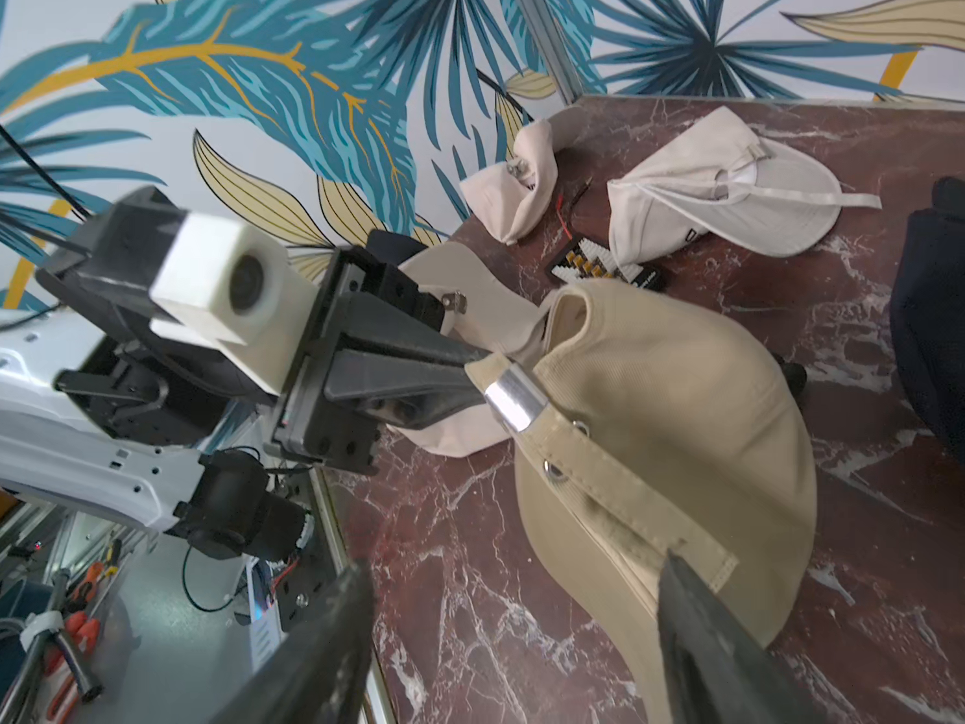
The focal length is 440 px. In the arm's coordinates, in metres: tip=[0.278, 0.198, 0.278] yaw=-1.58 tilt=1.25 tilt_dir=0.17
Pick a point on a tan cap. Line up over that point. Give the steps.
Tan cap: pixel (663, 420)
Going straight down, the gripper lands at: (713, 698)
Gap right in the picture ≈ 0.030 m, ignoring height (the point only appears left of the landing spot because of the viewpoint)
Gap up in the picture ≈ 0.066 m
Picture right, in the arm's axes = (cos(yaw), sin(yaw)) = (cos(-1.58), sin(-1.58)) = (-0.009, -1.000)
Picture up, in the arm's axes = (-sin(yaw), cos(yaw)) = (1.000, -0.009)
Move = gap right × picture right + gap up × picture up = 0.030 × (-0.009, -1.000) + 0.066 × (1.000, -0.009) = (0.066, -0.031) m
Target = tip + move = (0.278, 0.198) + (0.066, -0.031) = (0.344, 0.167) m
Length of the move = √(0.066² + (-0.031)²) = 0.073 m
Lined up before the move (within 0.02 m)? 0.073 ≥ 0.02, so no
